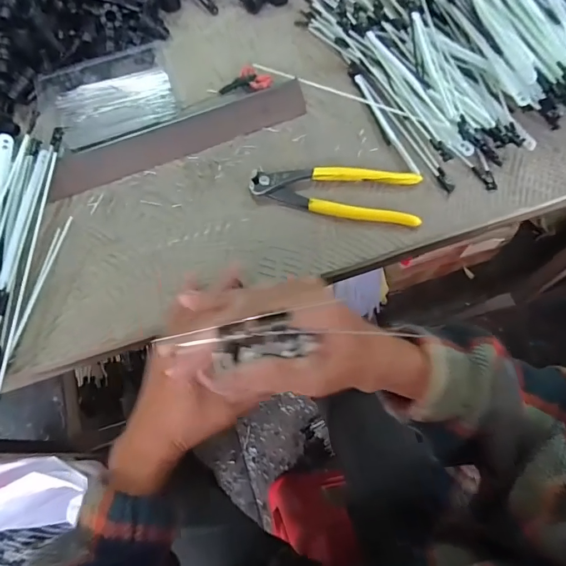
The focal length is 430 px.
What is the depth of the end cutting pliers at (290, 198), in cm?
41.8
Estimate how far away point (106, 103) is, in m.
0.46
